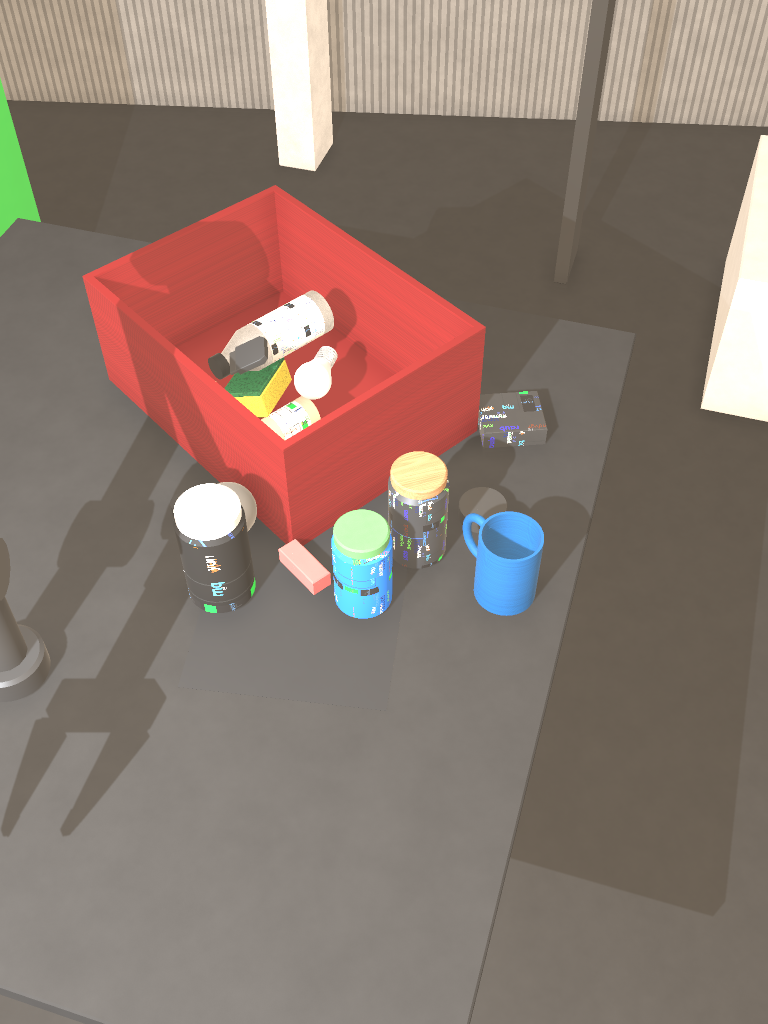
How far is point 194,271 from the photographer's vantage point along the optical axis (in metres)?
1.45

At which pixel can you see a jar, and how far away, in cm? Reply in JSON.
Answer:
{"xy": [418, 509], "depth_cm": 117.2}

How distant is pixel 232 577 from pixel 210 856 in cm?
29.1

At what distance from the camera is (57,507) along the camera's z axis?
1322mm

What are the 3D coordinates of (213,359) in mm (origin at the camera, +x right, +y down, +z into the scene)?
(-207, -185, 1329)

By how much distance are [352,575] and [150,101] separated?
9.331ft

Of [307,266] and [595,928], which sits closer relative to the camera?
[307,266]

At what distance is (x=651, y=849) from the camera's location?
1.88m

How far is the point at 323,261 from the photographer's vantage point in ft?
4.79

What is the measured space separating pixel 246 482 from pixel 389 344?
0.30 metres

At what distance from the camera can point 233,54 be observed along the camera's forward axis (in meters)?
3.38

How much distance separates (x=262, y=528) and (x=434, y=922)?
1.657 ft

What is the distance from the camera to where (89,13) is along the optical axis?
3.32 m

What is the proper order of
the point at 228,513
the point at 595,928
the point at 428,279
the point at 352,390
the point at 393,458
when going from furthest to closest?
1. the point at 428,279
2. the point at 595,928
3. the point at 352,390
4. the point at 393,458
5. the point at 228,513

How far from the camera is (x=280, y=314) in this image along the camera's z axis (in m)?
1.36

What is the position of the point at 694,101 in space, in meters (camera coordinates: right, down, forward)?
(0.961, -1.271, 3.383)

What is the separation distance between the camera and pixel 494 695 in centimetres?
114.7

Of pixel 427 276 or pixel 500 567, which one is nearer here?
pixel 500 567
